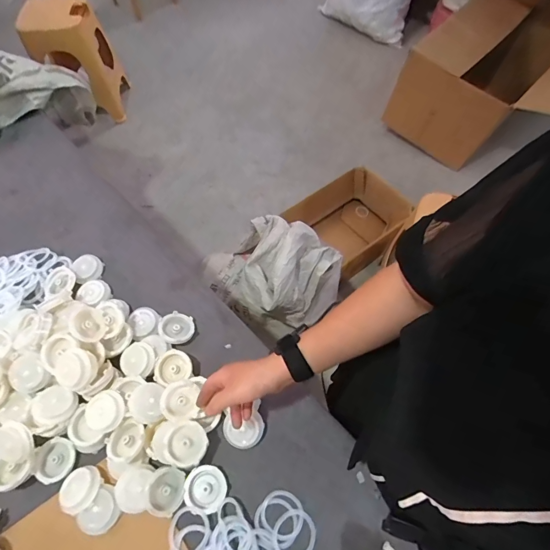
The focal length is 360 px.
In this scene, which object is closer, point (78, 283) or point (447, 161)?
point (78, 283)

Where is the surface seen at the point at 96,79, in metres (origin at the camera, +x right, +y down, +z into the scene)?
(-0.935, -1.024, 1.865)

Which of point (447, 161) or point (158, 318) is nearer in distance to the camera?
point (158, 318)

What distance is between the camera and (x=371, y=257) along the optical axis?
1456mm

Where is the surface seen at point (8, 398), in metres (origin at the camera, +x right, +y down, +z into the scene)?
(-0.414, 0.191, 0.551)

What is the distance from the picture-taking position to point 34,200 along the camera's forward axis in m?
0.778

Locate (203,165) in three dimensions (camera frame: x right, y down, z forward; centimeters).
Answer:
(-36.6, -56.4, 183.0)

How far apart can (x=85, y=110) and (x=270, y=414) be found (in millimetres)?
1125

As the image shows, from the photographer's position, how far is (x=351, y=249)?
1727mm

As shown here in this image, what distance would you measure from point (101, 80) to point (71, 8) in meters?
0.308

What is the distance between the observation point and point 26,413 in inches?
20.99

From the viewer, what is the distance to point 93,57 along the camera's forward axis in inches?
70.64

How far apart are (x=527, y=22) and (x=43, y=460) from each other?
2.533 meters

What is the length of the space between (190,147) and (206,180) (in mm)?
188

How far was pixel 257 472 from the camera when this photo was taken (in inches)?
20.44

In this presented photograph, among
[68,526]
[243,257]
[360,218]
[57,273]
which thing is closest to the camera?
[68,526]

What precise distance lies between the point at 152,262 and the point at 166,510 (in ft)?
1.359

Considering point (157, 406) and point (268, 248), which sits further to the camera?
point (268, 248)

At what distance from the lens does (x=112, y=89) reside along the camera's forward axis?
1.948 metres

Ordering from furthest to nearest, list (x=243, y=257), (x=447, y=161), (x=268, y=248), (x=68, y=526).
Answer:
(x=447, y=161) > (x=243, y=257) > (x=268, y=248) > (x=68, y=526)

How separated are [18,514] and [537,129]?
232.8 centimetres

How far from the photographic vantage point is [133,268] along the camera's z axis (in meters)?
0.690

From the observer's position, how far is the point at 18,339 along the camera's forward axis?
1.898 ft
